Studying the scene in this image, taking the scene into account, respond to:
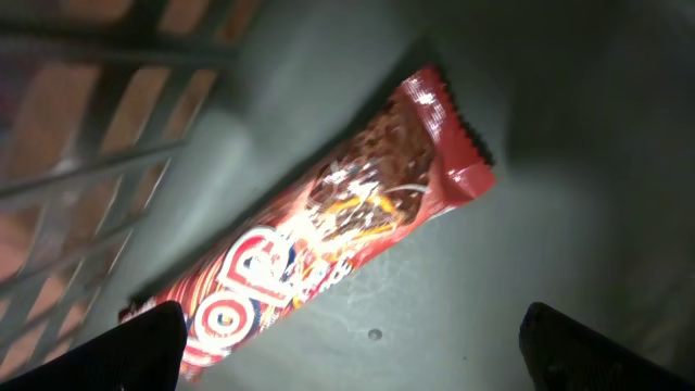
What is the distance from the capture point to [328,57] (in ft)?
0.417

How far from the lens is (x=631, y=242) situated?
14.0 cm

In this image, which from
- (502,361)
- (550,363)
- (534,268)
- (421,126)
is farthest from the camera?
(502,361)

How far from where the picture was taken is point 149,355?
80 mm

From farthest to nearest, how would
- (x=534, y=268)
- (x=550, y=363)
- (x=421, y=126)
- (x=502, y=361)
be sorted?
(x=502, y=361) → (x=534, y=268) → (x=421, y=126) → (x=550, y=363)

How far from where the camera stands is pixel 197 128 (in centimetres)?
13.7

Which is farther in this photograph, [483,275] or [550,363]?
[483,275]

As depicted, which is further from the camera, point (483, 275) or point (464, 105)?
point (483, 275)

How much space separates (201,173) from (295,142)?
0.042 metres

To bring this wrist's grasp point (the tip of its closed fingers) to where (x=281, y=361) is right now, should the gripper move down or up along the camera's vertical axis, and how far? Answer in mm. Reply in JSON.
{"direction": "down", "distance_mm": 53}

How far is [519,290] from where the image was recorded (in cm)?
15.3

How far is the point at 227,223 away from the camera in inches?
6.11

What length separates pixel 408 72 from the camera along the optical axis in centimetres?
12.6

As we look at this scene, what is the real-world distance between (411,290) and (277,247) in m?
0.065

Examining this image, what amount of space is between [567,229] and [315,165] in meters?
0.104

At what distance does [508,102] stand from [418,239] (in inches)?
2.49

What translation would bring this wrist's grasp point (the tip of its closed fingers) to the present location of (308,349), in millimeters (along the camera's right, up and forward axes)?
(-20, -44, 84)

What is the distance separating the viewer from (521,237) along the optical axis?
0.472ft

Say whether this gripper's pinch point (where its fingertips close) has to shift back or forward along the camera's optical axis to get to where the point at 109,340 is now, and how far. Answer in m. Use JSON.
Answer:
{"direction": "back", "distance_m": 0.026}

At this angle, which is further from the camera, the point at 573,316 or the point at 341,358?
the point at 341,358

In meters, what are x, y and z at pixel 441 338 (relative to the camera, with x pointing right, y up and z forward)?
(0.044, -0.068, 0.168)

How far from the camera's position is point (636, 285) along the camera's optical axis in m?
0.147

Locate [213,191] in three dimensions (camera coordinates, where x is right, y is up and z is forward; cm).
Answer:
(-5.8, 0.2, 14.9)

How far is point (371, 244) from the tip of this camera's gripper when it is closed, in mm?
41

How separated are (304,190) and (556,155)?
95 millimetres

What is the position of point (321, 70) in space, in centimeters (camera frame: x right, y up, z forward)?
(-1.0, 4.6, 12.9)

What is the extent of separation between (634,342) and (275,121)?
0.187 m
